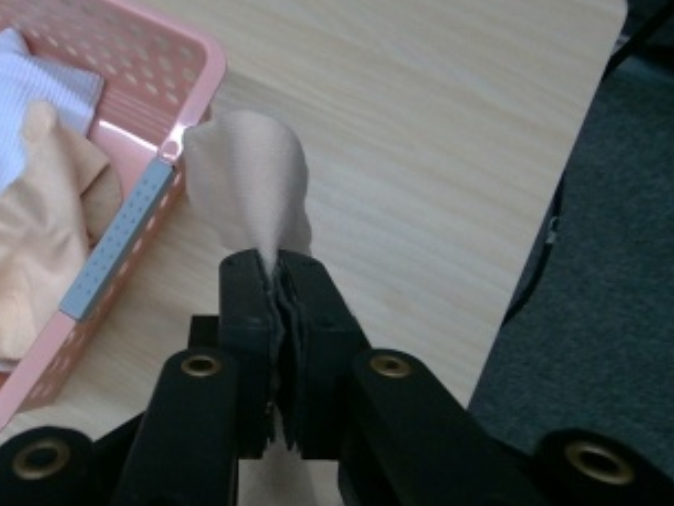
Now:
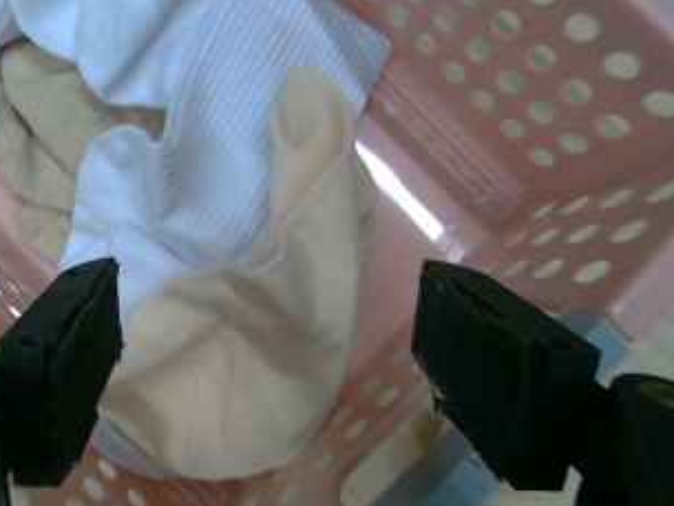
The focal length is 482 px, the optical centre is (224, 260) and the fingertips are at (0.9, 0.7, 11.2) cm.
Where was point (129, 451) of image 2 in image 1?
out of view
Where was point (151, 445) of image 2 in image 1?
out of view
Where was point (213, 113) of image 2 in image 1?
out of view
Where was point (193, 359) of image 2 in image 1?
[9, 286]
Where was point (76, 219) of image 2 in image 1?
out of view
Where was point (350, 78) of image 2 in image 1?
[79, 101]
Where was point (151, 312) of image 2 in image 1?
out of view
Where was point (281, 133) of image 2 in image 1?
[24, 137]
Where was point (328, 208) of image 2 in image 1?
[45, 162]
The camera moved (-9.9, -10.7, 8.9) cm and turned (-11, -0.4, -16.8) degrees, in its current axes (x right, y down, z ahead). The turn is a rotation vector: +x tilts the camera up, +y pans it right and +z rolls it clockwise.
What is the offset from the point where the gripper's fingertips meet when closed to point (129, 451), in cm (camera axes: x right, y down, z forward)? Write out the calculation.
Same point in image 1: out of view, so can't triangulate
Depth ≈ 17.2 cm
Right of the camera = (x - centre x) · depth / focal length = (129 - 224) · 17.2 / 482 = -3.4 cm
Down from the camera = (y - centre y) · depth / focal length = (451 - 260) · 17.2 / 482 = 6.8 cm
Offset = (right, down, depth) - fingertips = (-3.4, 6.8, 17.2) - (0.9, 0.7, 11.2) = (-4.3, 6.1, 6.0) cm
Is that point where the fingertips would close? no
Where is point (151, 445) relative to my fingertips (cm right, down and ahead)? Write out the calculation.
Same point in image 1: out of view, so can't triangulate
Depth ≈ 16.7 cm
Right of the camera = (x - centre x) · depth / focal length = (151 - 224) · 16.7 / 482 = -2.5 cm
Down from the camera = (y - centre y) · depth / focal length = (445 - 260) · 16.7 / 482 = 6.4 cm
Offset = (right, down, depth) - fingertips = (-2.5, 6.4, 16.7) - (0.9, 0.7, 11.2) = (-3.4, 5.7, 5.5) cm
Is that point where the fingertips would close? no
